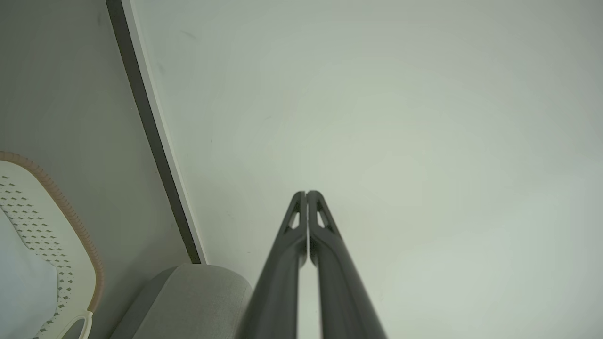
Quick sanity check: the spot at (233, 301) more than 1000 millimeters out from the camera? No.
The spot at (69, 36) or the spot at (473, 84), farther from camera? spot at (473, 84)
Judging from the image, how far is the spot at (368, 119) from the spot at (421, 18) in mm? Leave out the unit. 260
